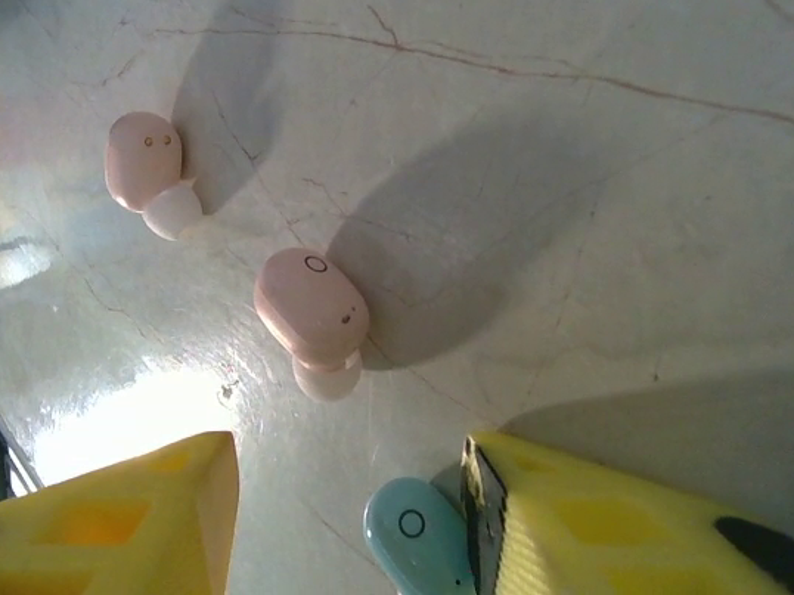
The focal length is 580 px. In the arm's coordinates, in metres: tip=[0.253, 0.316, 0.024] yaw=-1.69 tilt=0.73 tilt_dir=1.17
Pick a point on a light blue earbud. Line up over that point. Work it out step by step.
Light blue earbud: at (415, 538)
Spot straight below the gripper: (398, 426)
Gap right in the picture: about 0.009 m
Gap up in the picture: about -0.013 m
Picture right, in the arm's axes = (cos(yaw), sin(yaw)) = (cos(-1.69), sin(-1.69)) = (-0.119, -0.993)
Picture up, in the arm's axes = (-sin(yaw), cos(yaw)) = (0.993, -0.119)
Move = gap right * picture right + gap up * picture up = 0.009 * (-0.119, -0.993) + (-0.013) * (0.993, -0.119) = (-0.014, -0.007) m
Goal = tip + move = (0.253, 0.316) + (-0.014, -0.007) = (0.239, 0.309) m
Length of the move = sqrt((-0.014)^2 + (-0.007)^2) = 0.016 m
Lined up already (within 0.02 m)? 0.016 < 0.02, so yes
